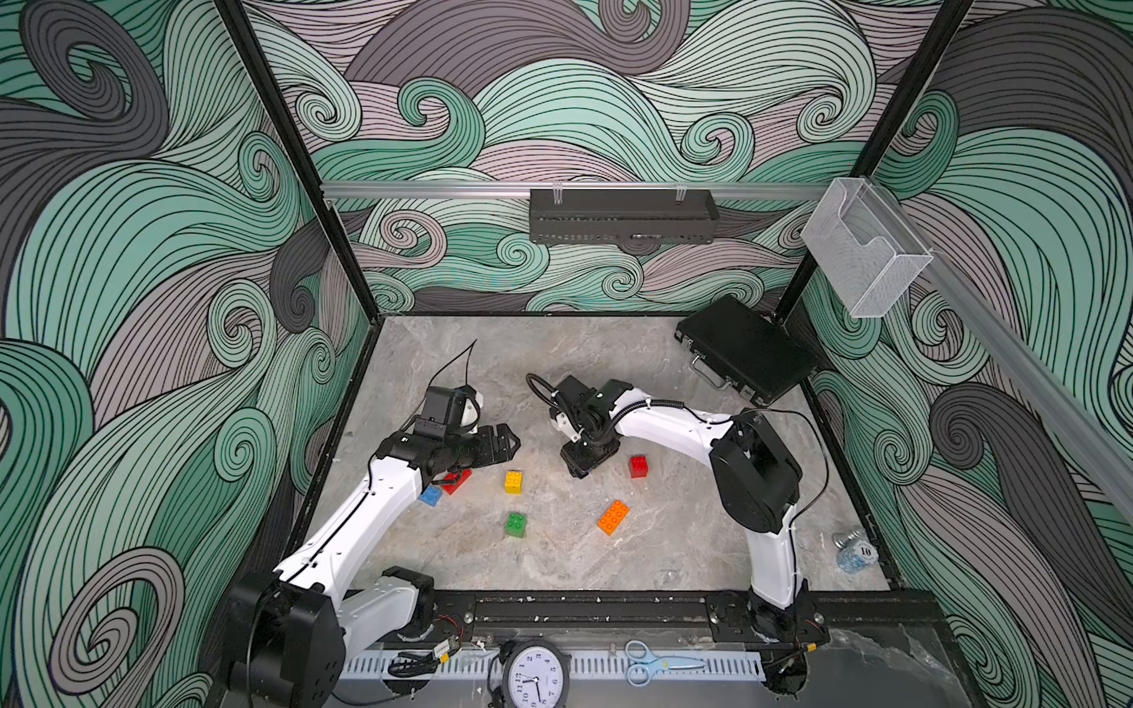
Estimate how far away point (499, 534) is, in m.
0.849
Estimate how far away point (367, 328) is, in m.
1.263
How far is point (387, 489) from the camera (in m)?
0.519
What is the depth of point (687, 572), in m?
0.805
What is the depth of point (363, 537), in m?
0.465
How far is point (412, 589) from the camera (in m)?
0.631
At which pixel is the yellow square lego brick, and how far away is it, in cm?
(514, 481), 88.0 cm
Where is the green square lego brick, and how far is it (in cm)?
(516, 523), 82.2 cm
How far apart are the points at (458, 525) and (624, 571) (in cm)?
33.6
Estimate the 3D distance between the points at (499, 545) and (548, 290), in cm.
67.6
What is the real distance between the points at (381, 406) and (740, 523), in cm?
82.9
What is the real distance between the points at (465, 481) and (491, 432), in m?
0.241
